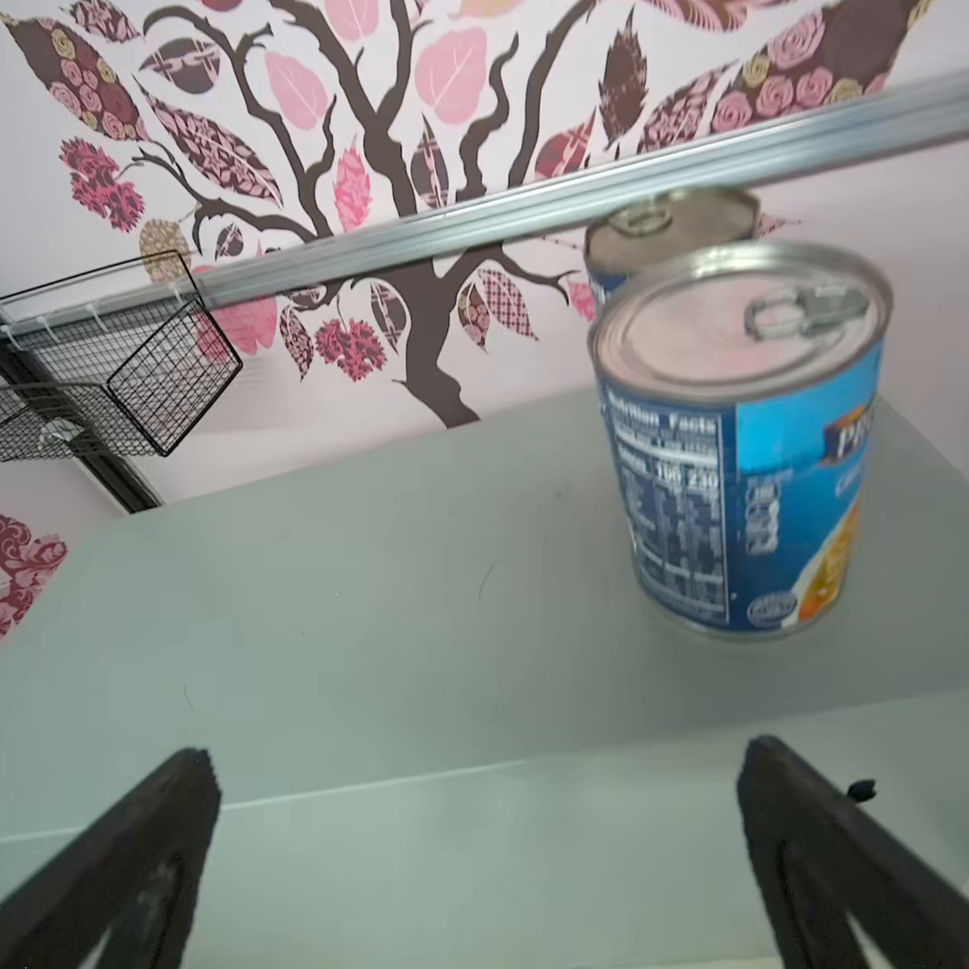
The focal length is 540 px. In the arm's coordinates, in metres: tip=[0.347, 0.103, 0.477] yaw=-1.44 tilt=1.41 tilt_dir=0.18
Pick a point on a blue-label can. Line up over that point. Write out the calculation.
Blue-label can: at (742, 469)
Where the gripper would land: (577, 966)
Error right in the image ≈ 0.077 m
Error up in the image ≈ 0.079 m
Image right, in the arm's axes = (cos(yaw), sin(yaw)) = (cos(-1.44), sin(-1.44)) = (0.130, -0.991)
Image up, in the arm's axes = (-sin(yaw), cos(yaw)) = (0.991, 0.130)
Move = error right × image right + error up × image up = 0.077 × (0.130, -0.991) + 0.079 × (0.991, 0.130) = (0.088, -0.066) m
New position = tip + move = (0.347, 0.103) + (0.088, -0.066) = (0.435, 0.037) m
Length of the move = √(0.088² + (-0.066)²) = 0.110 m
Already lined up (within 0.02 m)? 0.110 ≥ 0.02, so no
